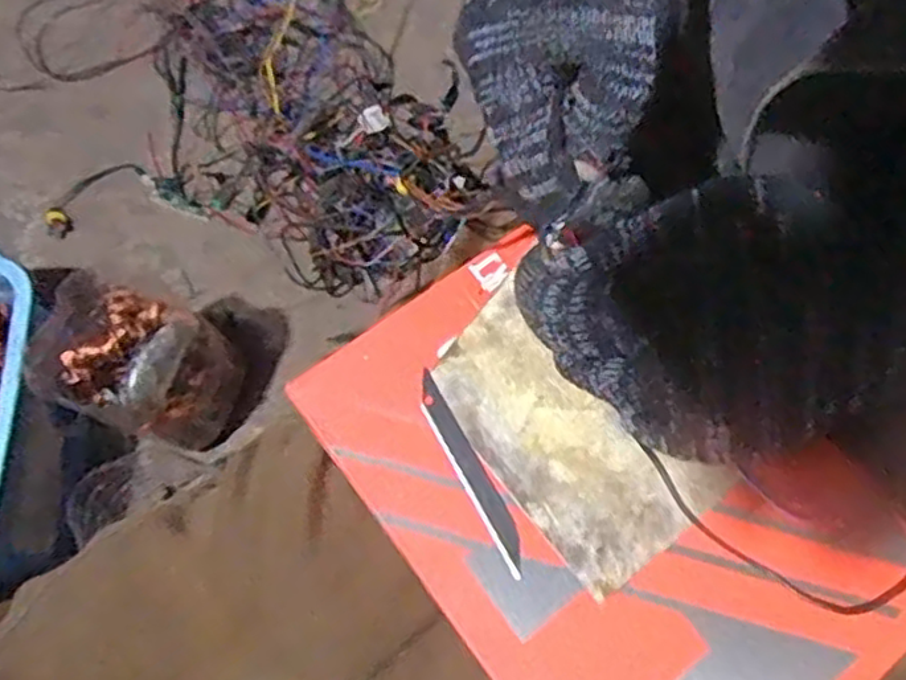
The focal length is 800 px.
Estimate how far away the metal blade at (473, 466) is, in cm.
29.4
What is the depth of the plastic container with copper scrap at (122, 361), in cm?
67.6
